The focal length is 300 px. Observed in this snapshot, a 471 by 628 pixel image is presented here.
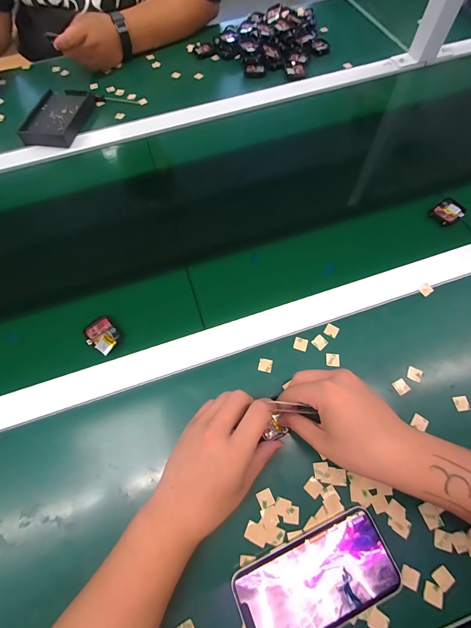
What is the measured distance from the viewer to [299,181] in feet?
3.286

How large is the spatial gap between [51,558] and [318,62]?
0.900 m

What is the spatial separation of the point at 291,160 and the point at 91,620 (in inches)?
42.48

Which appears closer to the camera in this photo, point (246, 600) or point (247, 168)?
point (246, 600)

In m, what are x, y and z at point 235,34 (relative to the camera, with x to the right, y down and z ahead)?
(0.000, -0.600, 0.638)

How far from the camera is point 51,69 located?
65.0 cm

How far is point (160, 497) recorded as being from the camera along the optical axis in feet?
0.874

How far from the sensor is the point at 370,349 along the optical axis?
14.24 inches

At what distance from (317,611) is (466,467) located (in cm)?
18.2

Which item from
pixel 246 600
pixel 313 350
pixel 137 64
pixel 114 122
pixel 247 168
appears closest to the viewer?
pixel 246 600

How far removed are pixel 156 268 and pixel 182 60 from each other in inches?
23.49

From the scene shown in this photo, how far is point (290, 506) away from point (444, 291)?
329 millimetres

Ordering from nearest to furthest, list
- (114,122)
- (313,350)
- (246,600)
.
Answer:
(246,600) → (313,350) → (114,122)

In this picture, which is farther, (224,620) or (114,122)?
(114,122)

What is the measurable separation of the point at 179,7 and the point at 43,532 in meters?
0.936

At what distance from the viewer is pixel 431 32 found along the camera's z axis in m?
0.568

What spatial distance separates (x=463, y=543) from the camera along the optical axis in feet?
0.945

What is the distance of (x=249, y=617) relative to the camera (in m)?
0.264

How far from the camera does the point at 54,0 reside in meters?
0.666

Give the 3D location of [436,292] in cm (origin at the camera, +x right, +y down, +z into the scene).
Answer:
(26.5, -2.8, 39.3)

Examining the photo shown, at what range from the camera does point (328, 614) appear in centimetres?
26.4

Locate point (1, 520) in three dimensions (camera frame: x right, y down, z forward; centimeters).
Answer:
(-23.9, 21.1, 30.4)
